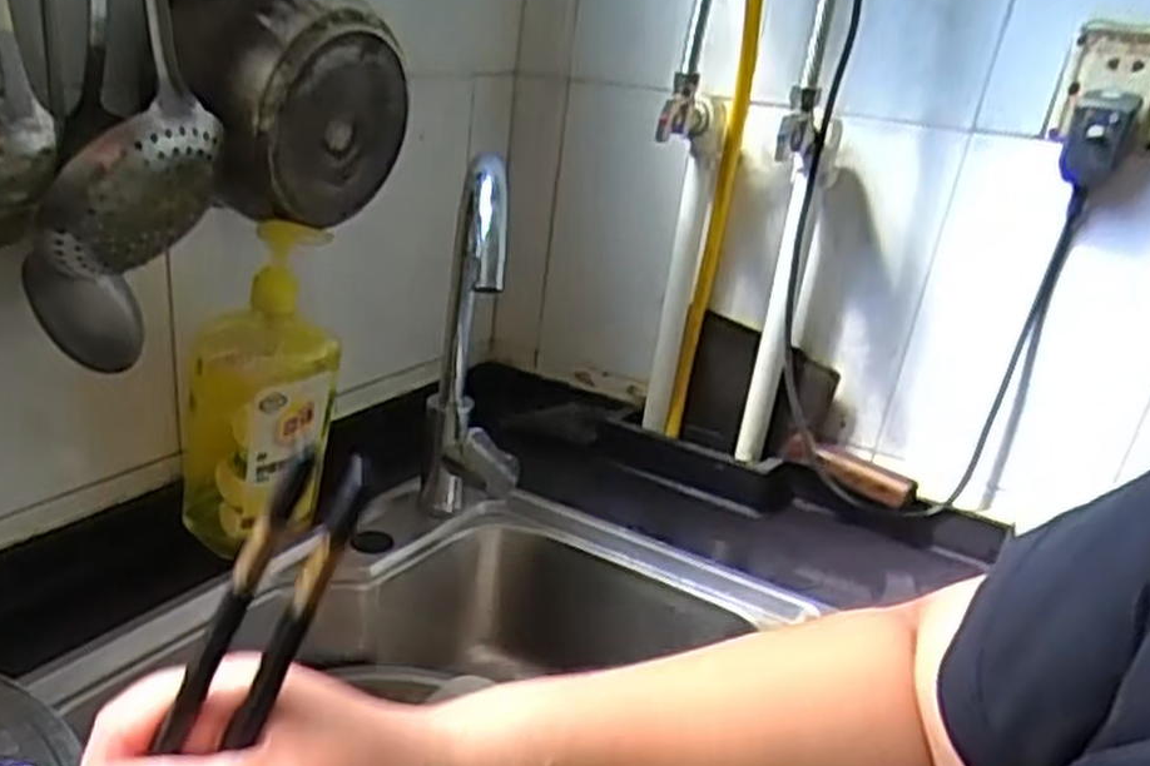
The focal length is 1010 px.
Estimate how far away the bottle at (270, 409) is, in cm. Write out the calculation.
Opposite edges: (275, 222), (234, 553)
Physical size ≈ 27.1 cm
Size in the image = √((275 − 234)² + (553 − 222)²) = 334 px
Depth = focal length × physical size ÷ size in the image = 1010 × 27.1 ÷ 334 = 81.9 cm
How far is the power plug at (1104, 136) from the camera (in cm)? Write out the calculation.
Opposite edges: (1111, 94), (1085, 192)
Physical size ≈ 7.7 cm
Size in the image = √((1111 − 1085)² + (192 − 94)²) = 101 px
Depth = focal length × physical size ÷ size in the image = 1010 × 7.7 ÷ 101 = 77.0 cm
